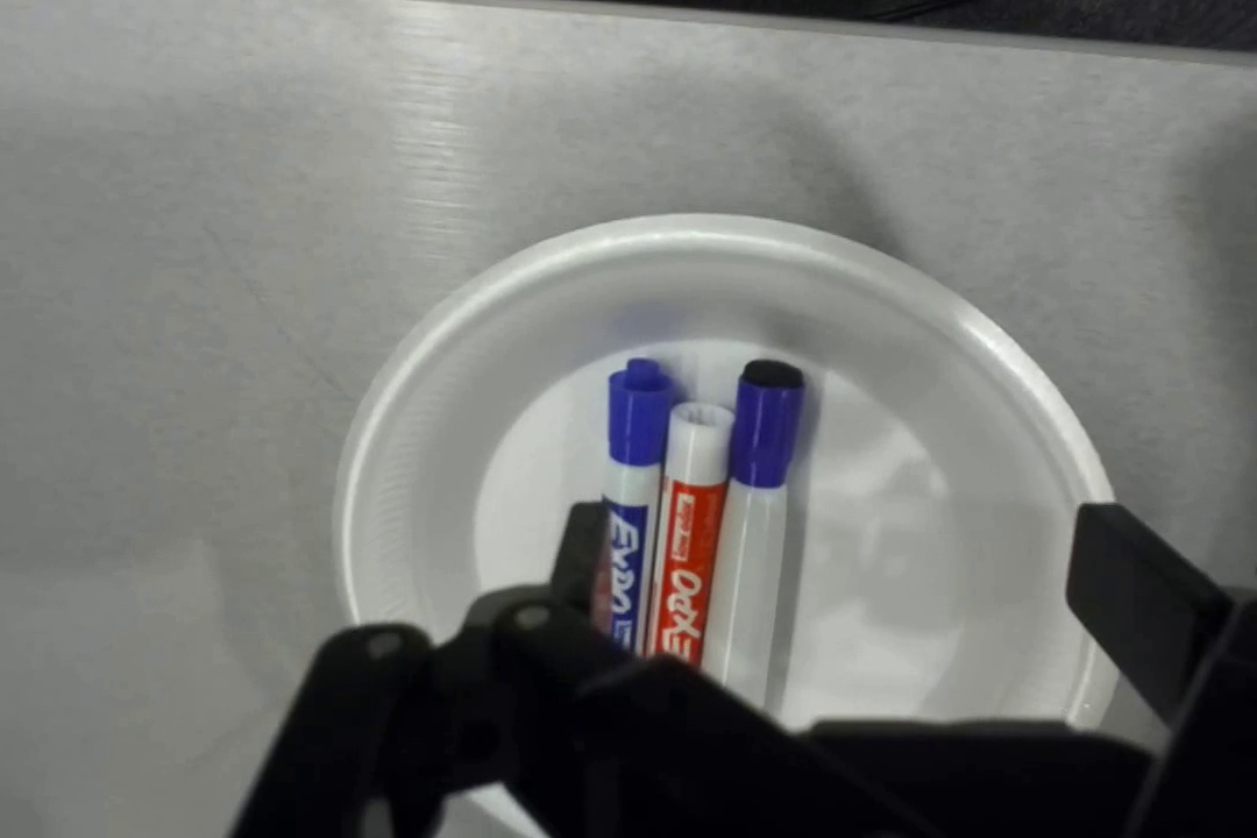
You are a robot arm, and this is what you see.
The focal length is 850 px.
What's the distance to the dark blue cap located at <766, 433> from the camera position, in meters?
0.226 meters

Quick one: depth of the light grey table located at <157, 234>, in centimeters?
25.5 centimeters

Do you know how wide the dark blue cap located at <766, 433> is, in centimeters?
1.6 centimeters

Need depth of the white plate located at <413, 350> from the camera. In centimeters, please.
22.9 centimeters

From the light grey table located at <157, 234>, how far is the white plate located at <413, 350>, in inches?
3.7 inches

